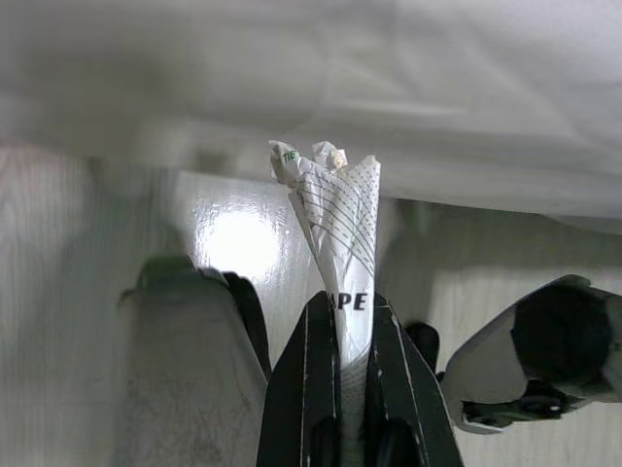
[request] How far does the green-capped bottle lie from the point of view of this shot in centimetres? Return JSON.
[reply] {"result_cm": null}
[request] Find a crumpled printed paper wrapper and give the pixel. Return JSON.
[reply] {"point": [334, 210]}
